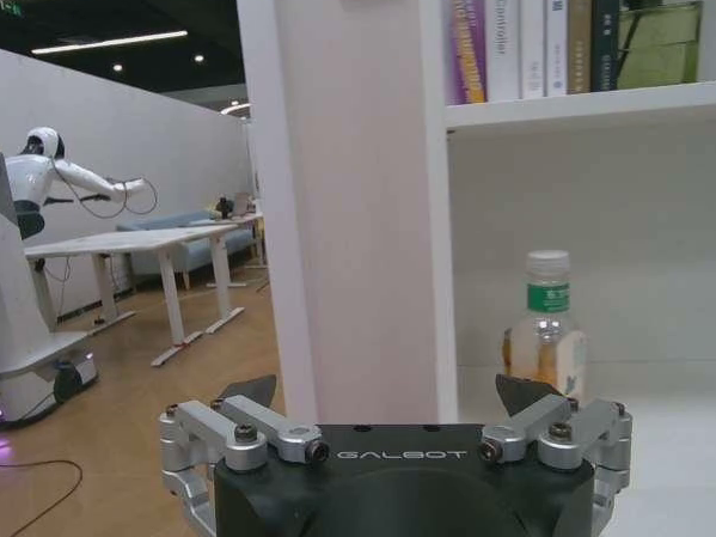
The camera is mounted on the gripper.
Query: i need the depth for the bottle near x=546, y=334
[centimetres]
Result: 45.4 cm
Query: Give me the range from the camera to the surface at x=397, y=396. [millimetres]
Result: 743 mm
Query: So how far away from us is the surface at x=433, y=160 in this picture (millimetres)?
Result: 418 mm
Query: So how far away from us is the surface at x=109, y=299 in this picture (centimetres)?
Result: 374.0 cm
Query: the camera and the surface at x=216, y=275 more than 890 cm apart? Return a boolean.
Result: false
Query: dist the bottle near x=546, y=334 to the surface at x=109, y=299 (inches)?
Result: 155.2 in
